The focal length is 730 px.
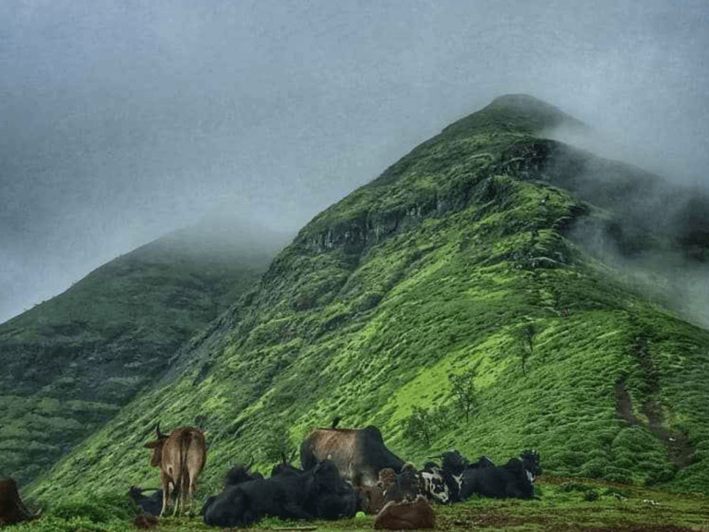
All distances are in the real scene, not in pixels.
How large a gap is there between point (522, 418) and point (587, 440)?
13855 mm

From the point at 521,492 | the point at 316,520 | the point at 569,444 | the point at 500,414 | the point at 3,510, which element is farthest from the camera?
the point at 500,414

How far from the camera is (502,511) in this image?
28546 millimetres

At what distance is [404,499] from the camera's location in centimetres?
2602

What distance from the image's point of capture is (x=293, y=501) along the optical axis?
84.6ft

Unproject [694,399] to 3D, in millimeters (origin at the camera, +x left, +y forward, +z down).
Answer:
(-31880, 68205, 12502)

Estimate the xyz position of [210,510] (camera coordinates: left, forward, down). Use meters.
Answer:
(4.89, 24.60, 8.27)

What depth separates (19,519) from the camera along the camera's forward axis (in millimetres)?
21631

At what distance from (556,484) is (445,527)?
20482 mm

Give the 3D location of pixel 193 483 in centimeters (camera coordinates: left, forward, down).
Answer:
(610, 2753, 824)

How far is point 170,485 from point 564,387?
5745 cm

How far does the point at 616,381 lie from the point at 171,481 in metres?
58.1

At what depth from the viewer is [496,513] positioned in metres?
27.7

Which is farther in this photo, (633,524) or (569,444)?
(569,444)

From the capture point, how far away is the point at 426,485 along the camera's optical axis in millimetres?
31101

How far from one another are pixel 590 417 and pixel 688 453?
10.5 metres

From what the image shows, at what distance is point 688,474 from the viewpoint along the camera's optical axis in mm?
47210

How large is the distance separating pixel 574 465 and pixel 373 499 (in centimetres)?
2560

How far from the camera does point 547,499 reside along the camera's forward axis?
3383 centimetres

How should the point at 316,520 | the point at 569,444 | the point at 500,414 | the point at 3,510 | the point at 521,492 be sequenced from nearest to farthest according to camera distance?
the point at 3,510 < the point at 316,520 < the point at 521,492 < the point at 569,444 < the point at 500,414

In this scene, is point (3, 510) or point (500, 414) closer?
point (3, 510)

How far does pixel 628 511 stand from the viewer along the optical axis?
29.4 m
